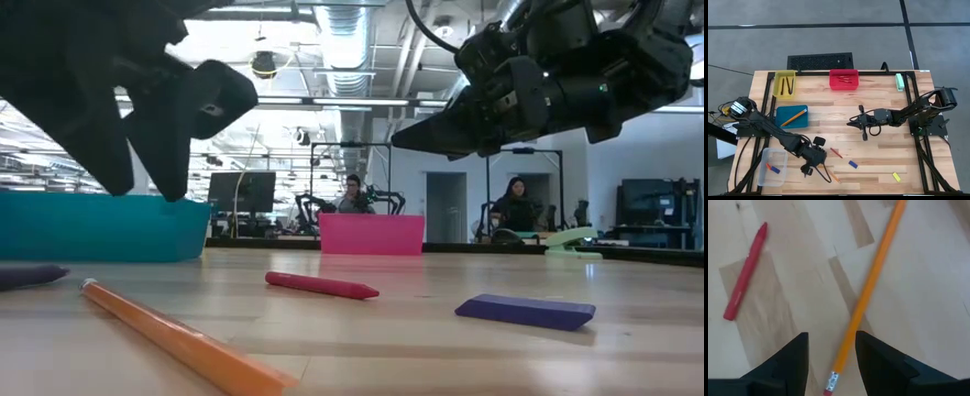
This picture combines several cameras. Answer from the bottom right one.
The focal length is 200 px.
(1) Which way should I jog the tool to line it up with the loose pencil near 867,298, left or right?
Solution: For the loose pencil near 867,298, it's right.
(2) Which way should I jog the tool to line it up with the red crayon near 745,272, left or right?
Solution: For the red crayon near 745,272, it's left.
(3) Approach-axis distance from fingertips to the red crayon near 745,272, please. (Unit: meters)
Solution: Around 0.059 m to go.
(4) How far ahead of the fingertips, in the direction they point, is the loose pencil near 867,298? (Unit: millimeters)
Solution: The loose pencil near 867,298: 48 mm.
